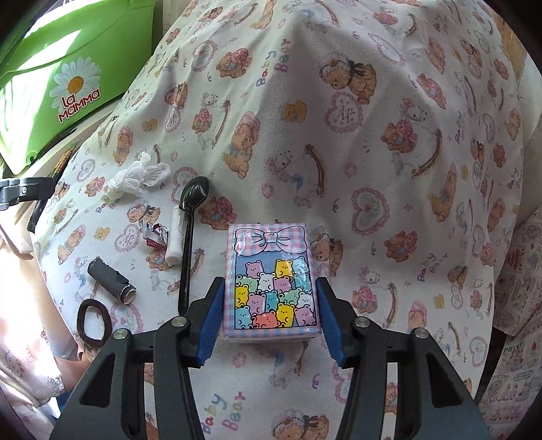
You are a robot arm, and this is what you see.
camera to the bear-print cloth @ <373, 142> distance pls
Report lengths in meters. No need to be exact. 0.12m.
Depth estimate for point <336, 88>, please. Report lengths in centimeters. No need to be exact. 11cm.
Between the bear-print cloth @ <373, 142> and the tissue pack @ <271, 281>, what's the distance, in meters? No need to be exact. 0.11m.
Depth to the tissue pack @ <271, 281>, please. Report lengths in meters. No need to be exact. 0.11m.
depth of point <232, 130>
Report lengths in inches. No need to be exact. 6in.
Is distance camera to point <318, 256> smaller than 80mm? No.
